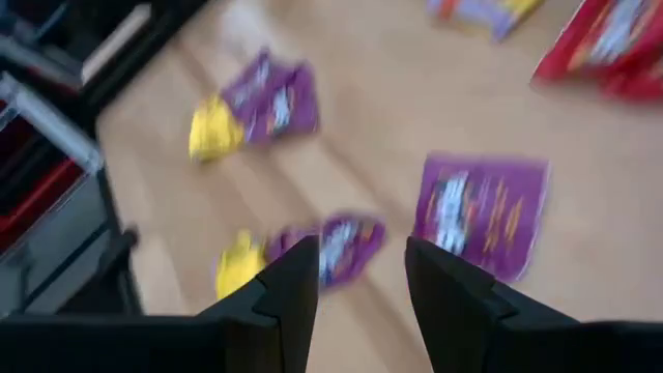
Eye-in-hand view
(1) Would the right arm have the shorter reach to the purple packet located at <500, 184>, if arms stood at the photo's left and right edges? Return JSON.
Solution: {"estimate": "yes"}
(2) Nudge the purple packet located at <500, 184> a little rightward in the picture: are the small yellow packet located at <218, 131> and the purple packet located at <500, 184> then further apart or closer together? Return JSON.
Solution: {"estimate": "further apart"}
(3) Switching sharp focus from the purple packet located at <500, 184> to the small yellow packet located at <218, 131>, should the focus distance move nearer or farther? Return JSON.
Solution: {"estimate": "farther"}
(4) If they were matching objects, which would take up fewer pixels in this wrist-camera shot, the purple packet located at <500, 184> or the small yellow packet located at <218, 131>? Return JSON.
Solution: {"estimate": "the small yellow packet"}
